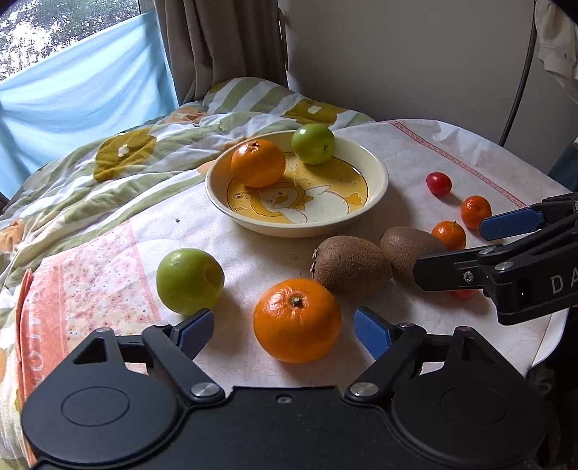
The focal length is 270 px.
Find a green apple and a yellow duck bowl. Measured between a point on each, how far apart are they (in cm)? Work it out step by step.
Green apple: at (313, 144), depth ≈ 30.8 cm
Yellow duck bowl: at (376, 170), depth ≈ 29.0 cm
Gap in the image plane ≈ 8.0 cm
Depth gap = 30.8 - 29.0 = 1.8 cm
Straight-line distance = sqrt(gap in the image plane^2 + depth gap^2) = sqrt(8.0^2 + 1.8^2) = 8.2 cm
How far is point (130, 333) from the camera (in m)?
0.199
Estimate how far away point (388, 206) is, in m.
0.288
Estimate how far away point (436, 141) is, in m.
0.396
